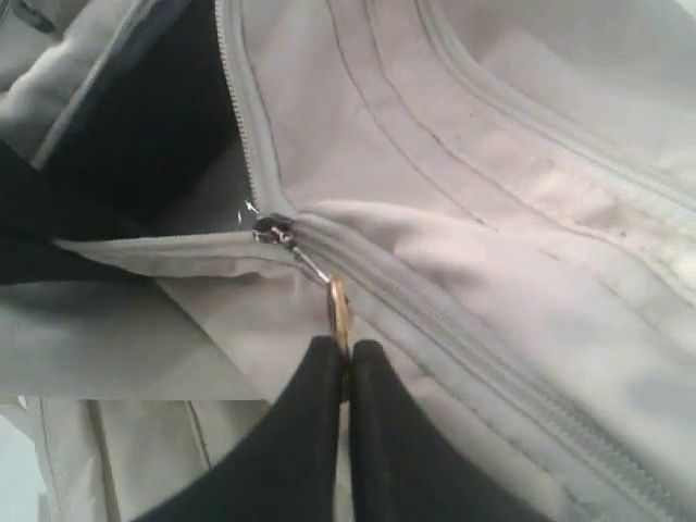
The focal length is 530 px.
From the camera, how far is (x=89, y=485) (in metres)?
0.269

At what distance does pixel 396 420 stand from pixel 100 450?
246 millimetres

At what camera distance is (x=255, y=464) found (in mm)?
70

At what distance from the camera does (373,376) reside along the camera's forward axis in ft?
0.319

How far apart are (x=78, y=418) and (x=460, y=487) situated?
271 millimetres

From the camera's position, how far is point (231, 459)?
0.231 feet

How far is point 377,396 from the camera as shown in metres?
0.091

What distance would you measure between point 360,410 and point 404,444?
0.043ft

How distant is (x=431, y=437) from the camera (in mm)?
78

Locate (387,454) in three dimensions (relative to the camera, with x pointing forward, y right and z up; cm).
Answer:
(7.4, 0.6, -3.0)

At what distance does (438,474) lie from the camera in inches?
2.74

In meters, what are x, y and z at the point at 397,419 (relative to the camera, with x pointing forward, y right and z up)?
(0.084, 0.008, -0.028)

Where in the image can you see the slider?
[272, 231]

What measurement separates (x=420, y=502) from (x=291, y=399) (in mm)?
33

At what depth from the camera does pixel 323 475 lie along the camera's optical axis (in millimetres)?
69
